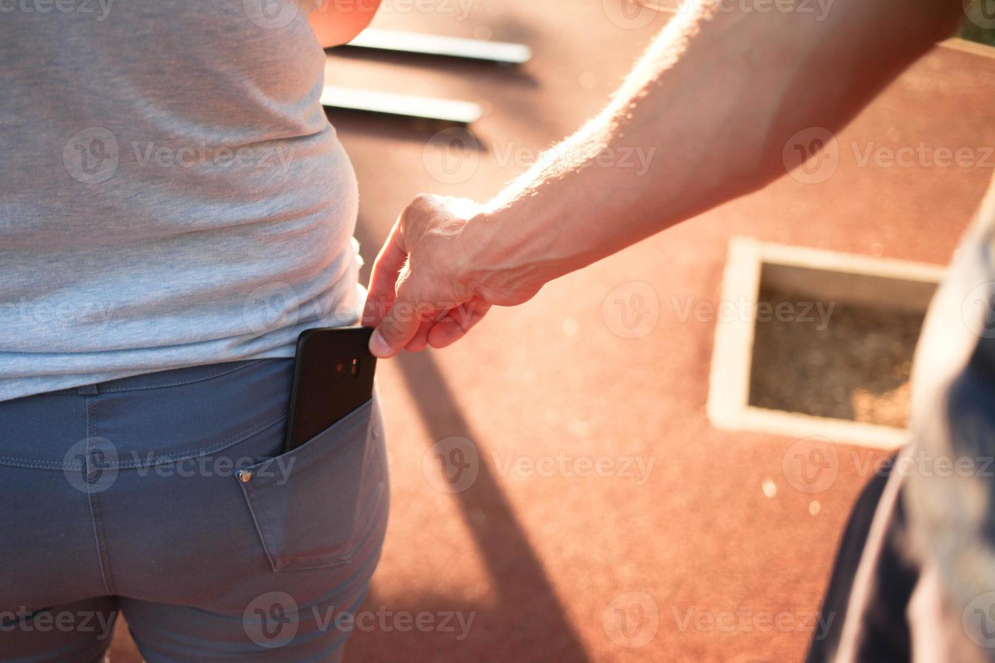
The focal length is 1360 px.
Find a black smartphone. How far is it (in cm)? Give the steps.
Pixel: (328, 379)
Opposite edges: (289, 450), (355, 327)
Apparent size = sqrt((355 - 289)**2 + (450 - 327)**2) = 140 px
Real size ~ 10.6 cm
Depth = focal length * real size / apparent size = 1360 * 10.6 / 140 = 103.0 cm
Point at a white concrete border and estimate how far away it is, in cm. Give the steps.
Pixel: (741, 334)
Opposite edges: (715, 425), (869, 256)
Apparent size = sqrt((869 - 715)**2 + (425 - 256)**2) = 229 px
Real size ~ 44.5 cm
Depth = focal length * real size / apparent size = 1360 * 44.5 / 229 = 264.3 cm
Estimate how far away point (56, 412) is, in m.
0.927
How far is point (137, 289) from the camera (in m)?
0.923
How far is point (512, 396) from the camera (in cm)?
237.7
